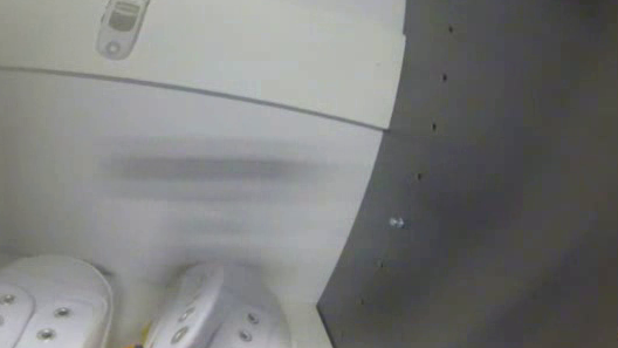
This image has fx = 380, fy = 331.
The estimated depth of the point at (2,0) from the camera is 165 millimeters.
Seen from the camera, the point at (125,144) lies at a depth of 218 millimeters.
The distance between the lens and the point at (19,41) is 177 millimeters.
Seen from the camera, the point at (308,72) lies at a depth of 236 millimeters.
Judging by eye, the point at (100,127) is 210 millimeters from the camera.
